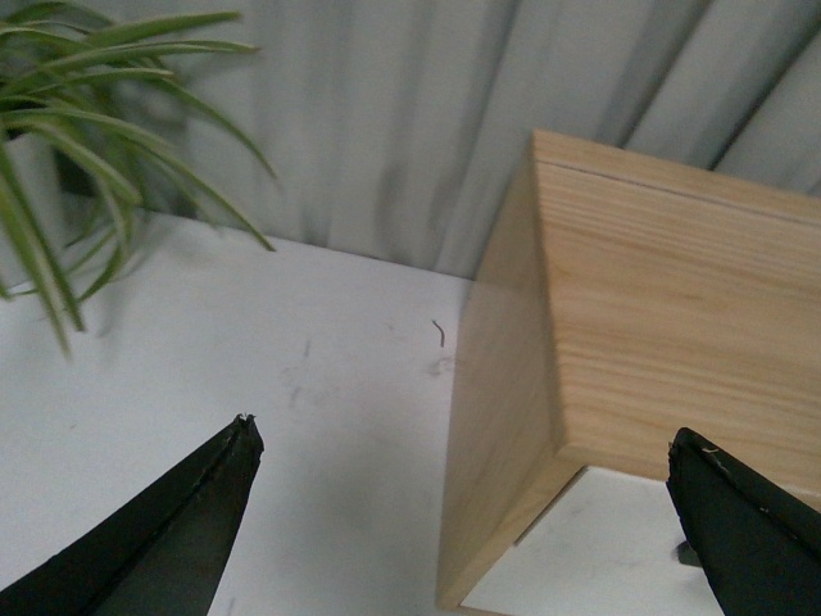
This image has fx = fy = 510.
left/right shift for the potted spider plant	268 mm left
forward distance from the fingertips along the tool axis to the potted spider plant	356 mm
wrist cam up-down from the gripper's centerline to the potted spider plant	41 mm up
